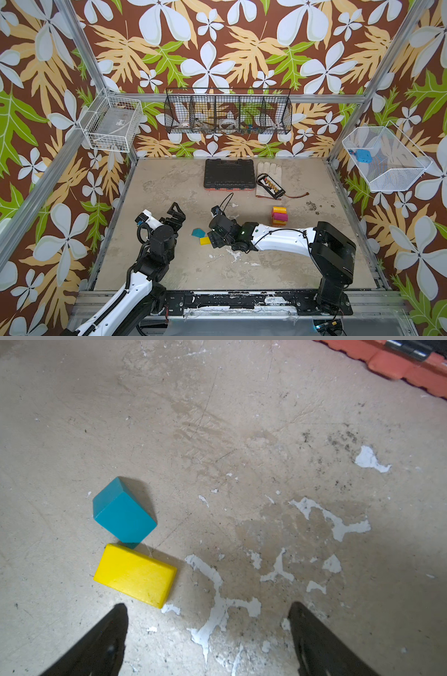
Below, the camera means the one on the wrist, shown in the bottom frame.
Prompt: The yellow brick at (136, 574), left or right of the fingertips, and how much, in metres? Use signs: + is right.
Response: -0.053

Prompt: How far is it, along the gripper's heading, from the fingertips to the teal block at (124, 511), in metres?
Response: 0.070

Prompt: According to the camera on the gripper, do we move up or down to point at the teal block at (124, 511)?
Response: up

